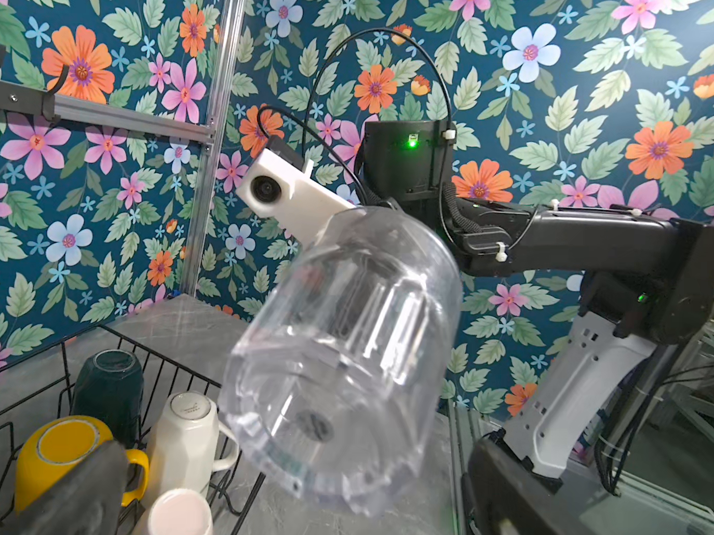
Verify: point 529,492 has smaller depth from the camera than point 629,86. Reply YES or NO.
YES.
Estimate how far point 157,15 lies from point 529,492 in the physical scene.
Approx. 0.783 metres.
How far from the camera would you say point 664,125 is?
Approx. 0.690 metres.
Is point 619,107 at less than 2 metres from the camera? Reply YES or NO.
YES.
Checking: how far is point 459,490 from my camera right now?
Approx. 0.637 metres.
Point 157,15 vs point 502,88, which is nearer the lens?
Point 157,15.
